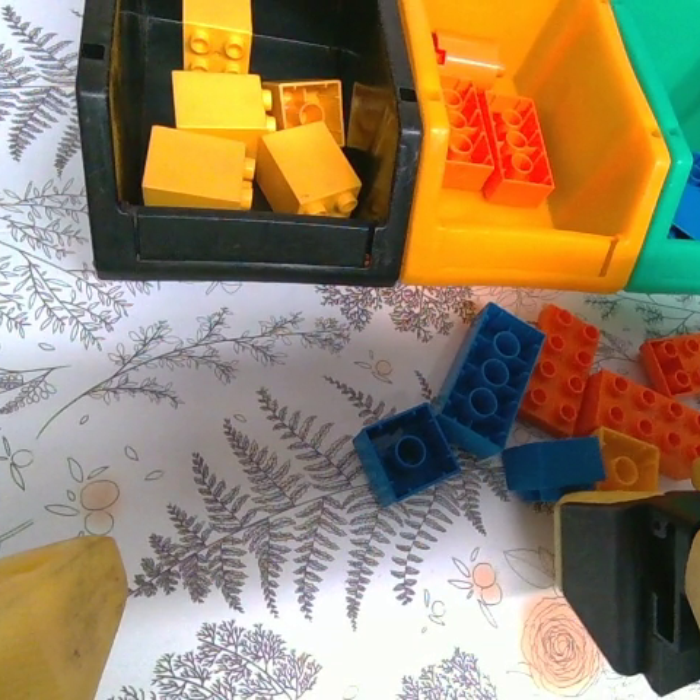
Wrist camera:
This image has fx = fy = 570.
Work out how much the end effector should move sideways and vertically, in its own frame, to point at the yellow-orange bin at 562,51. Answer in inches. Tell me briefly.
Move the gripper 3.6 in right and 3.3 in up.
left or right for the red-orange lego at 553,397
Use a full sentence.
Relative to the end effector, the red-orange lego at 553,397 falls on the right.
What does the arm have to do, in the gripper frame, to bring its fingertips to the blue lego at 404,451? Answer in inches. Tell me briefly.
You'd move 0.1 in right, 2.7 in down and 4.9 in forward.
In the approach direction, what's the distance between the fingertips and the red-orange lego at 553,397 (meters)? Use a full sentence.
Along where the gripper points, the separation between its tips and the red-orange lego at 553,397 is 0.166 m.
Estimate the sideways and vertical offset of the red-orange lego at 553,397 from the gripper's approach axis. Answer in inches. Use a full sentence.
It's 2.9 in right and 2.6 in down in the gripper's frame.
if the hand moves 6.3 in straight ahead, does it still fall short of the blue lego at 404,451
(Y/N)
N.
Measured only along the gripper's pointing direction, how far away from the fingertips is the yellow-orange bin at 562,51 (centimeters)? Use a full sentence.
Projected onto the approach axis, the distance from the fingertips to the yellow-orange bin at 562,51 comes to 29.1 cm.
